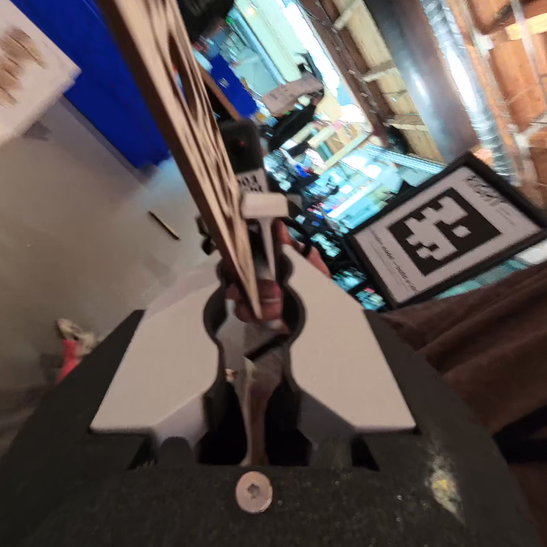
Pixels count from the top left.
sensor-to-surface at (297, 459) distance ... 0.292 metres
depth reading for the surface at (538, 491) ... 0.239 metres
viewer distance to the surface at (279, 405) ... 0.336 metres
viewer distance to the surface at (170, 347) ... 0.080 metres
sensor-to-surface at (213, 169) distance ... 0.111 metres
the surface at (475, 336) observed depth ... 0.362 metres
